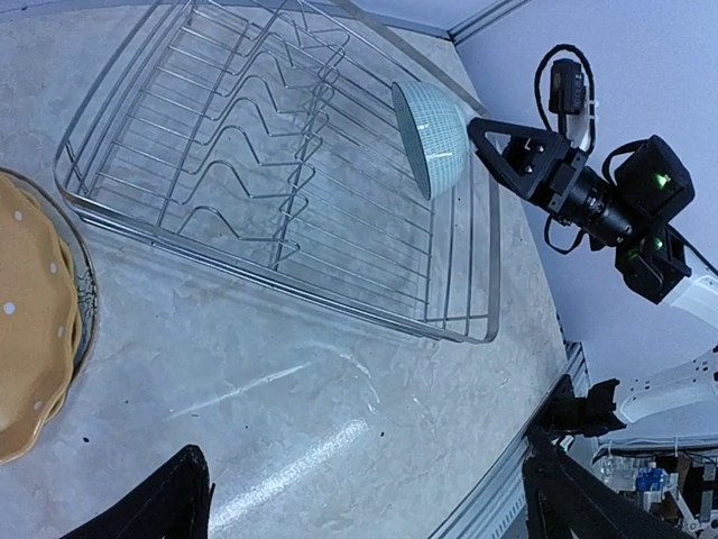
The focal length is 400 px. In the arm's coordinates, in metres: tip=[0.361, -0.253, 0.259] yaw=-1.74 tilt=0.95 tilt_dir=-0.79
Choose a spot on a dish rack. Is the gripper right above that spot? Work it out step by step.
Dish rack: pixel (232, 143)
Spot straight below the gripper: (169, 402)
Error right in the image: about 0.037 m
Error up in the image: about 0.244 m
Image right, in the arm's axes = (cos(yaw), sin(yaw)) = (cos(-1.74), sin(-1.74)) = (-0.168, -0.986)
Image up, in the arm's axes = (-sin(yaw), cos(yaw)) = (0.986, -0.168)
Move = error right * image right + error up * image up = 0.037 * (-0.168, -0.986) + 0.244 * (0.986, -0.168) = (0.234, -0.077) m
New position = tip + move = (0.361, -0.253) + (0.234, -0.077) = (0.595, -0.330) m
Distance to move = sqrt(0.234^2 + (-0.077)^2) = 0.246 m
Lined up (within 0.02 m)? 0.246 >= 0.02, so no
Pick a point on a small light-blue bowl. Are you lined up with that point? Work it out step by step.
Small light-blue bowl: pixel (430, 118)
Spot straight below the gripper: (169, 402)
Error right in the image: about 0.135 m
Error up in the image: about 0.213 m
Image right, in the arm's axes = (cos(yaw), sin(yaw)) = (cos(-1.74), sin(-1.74)) = (-0.168, -0.986)
Image up, in the arm's axes = (-sin(yaw), cos(yaw)) = (0.986, -0.168)
Move = error right * image right + error up * image up = 0.135 * (-0.168, -0.986) + 0.213 * (0.986, -0.168) = (0.187, -0.169) m
New position = tip + move = (0.361, -0.253) + (0.187, -0.169) = (0.548, -0.422) m
Distance to move = sqrt(0.187^2 + (-0.169)^2) = 0.252 m
Lined up (within 0.02 m)? 0.252 >= 0.02, so no
